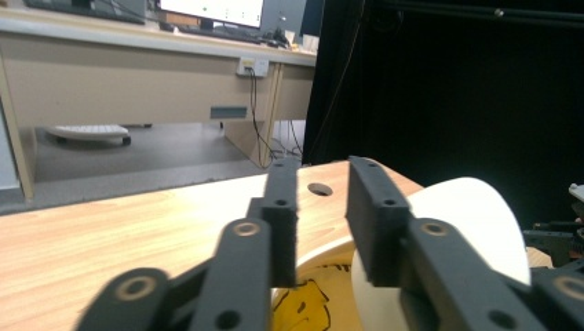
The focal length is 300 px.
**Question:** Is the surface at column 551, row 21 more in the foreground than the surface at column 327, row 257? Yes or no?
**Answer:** no

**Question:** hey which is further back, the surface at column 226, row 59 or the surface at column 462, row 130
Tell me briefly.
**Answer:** That would be the surface at column 226, row 59.

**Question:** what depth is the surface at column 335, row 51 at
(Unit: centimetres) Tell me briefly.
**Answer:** Looks like 149 centimeters.

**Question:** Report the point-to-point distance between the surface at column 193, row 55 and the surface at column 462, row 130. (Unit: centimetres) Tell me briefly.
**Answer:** Somewhere around 123 centimeters.

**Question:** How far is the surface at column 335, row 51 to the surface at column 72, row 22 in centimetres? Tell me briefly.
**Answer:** Just about 111 centimeters.

